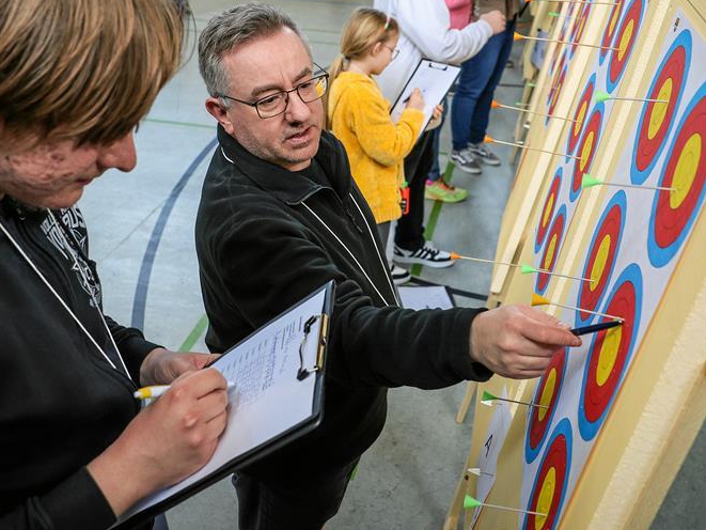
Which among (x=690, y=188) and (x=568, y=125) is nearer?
(x=690, y=188)

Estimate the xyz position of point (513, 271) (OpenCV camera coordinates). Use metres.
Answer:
(0.48, 0.02, 2.26)

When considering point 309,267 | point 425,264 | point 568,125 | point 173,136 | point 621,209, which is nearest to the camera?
point 621,209

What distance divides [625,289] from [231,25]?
0.91 metres

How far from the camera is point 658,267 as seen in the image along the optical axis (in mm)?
768

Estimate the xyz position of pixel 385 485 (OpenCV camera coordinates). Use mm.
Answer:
(97, 657, 2327)

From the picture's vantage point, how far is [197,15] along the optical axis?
7826 millimetres

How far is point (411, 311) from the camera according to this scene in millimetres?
1153

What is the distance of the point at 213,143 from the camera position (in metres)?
4.91

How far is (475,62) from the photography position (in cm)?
414

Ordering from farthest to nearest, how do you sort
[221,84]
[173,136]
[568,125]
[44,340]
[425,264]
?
[173,136] → [425,264] → [568,125] → [221,84] → [44,340]

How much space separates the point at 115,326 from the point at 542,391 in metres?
0.70

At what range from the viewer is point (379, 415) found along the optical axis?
1556 mm

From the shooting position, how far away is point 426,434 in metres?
2.53

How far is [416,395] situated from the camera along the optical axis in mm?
2703

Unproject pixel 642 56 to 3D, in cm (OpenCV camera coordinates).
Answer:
(46, -33, 119)

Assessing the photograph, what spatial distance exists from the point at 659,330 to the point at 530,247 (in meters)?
1.31

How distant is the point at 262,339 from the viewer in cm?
105

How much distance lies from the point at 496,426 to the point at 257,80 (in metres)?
0.81

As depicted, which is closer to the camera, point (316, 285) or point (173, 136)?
point (316, 285)

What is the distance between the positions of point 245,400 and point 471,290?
246 cm

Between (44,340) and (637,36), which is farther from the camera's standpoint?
(637,36)

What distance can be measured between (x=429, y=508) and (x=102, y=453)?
152 centimetres
